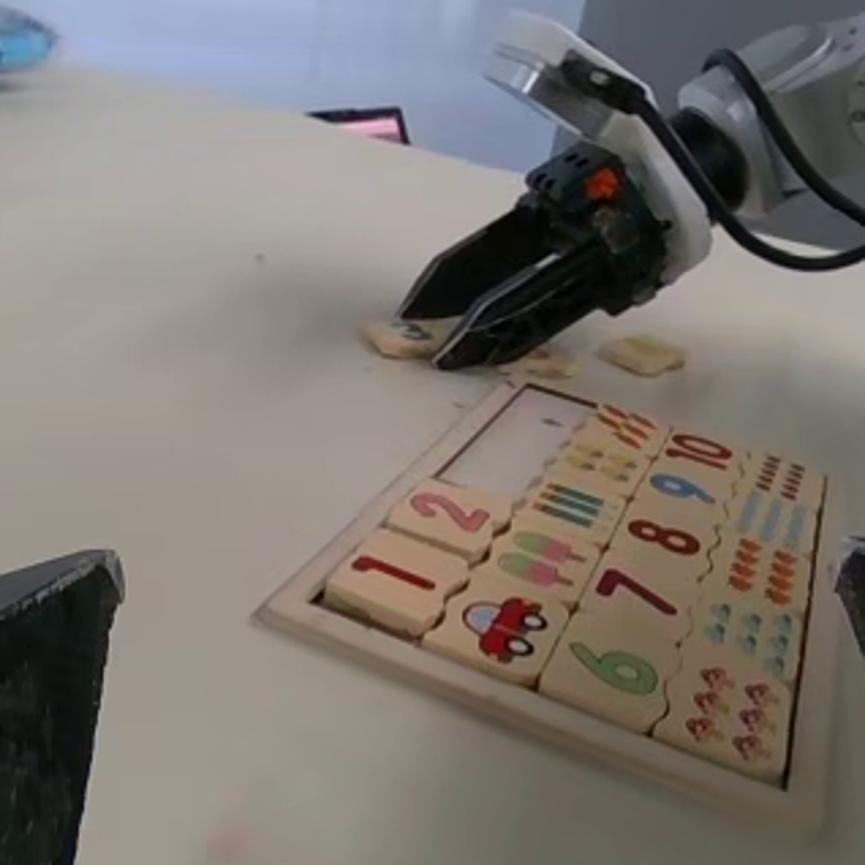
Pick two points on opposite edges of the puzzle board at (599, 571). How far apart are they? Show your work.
Real size ≈ 13.0 cm
Endpoints: (389, 490), (835, 663)
Size in the image = sqrt((835 - 389)^2 + (663 - 490)^2) = 478 px
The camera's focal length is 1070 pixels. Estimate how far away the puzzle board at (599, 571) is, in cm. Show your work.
Distance = focal length * real size / size in the image = 1070 * 13.0 / 478 = 29.1 cm
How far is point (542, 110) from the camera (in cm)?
40.9
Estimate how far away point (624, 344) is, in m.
0.47
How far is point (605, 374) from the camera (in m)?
0.45
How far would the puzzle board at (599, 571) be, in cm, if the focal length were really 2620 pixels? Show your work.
Distance = focal length * real size / size in the image = 2620 * 13.0 / 478 = 71.3 cm
